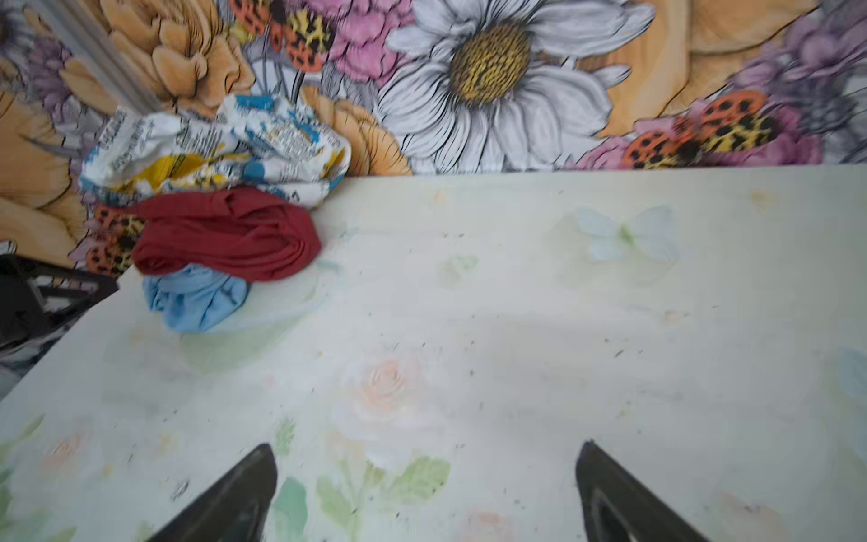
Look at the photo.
Prompt: Looking at this photo, which direction (right or left) should the gripper shift to line up with the light-blue cloth at (x=197, y=296)?
Response: Left.

Prompt: Does shifting the gripper rightward move it away from the red cloth at (x=236, y=230)? Write 1 for yes and 0 for no.
Response: 1

